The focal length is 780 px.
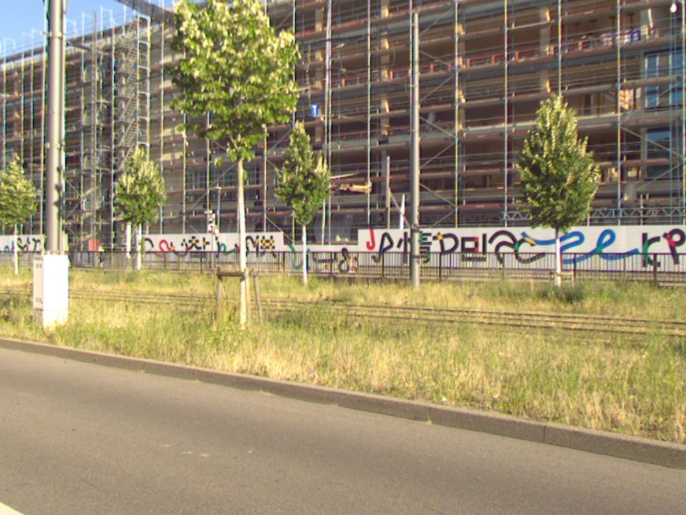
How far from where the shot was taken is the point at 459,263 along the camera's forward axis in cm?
4157

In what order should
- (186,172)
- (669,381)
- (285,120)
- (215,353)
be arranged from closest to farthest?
(669,381)
(215,353)
(285,120)
(186,172)

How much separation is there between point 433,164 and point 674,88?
1999 centimetres

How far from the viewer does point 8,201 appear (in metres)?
41.5

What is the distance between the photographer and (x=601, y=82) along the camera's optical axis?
4961 centimetres

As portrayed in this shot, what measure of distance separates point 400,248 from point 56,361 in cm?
3432

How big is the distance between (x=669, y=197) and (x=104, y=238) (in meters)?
47.0

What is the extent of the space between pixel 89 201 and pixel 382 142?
31.2 m

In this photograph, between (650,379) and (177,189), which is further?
(177,189)

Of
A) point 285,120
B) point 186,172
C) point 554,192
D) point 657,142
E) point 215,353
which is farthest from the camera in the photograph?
point 186,172

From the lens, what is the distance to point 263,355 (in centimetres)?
939

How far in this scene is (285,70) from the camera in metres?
12.6

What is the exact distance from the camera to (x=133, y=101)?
64.4 meters

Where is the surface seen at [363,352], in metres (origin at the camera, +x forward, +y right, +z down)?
(10.45, 0.24, 1.21)

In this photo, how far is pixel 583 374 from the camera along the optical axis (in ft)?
28.2

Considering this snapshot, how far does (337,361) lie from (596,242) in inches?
1217

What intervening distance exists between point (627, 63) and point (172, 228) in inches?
1421

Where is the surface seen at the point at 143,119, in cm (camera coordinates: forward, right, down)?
(6570, -1717, -1147)

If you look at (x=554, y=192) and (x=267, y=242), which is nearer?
(x=554, y=192)

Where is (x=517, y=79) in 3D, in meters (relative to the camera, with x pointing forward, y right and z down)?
(48.43, 10.44, -10.49)

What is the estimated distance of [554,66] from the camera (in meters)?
46.0

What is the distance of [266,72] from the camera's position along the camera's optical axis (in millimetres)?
12258

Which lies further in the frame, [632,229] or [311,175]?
[632,229]
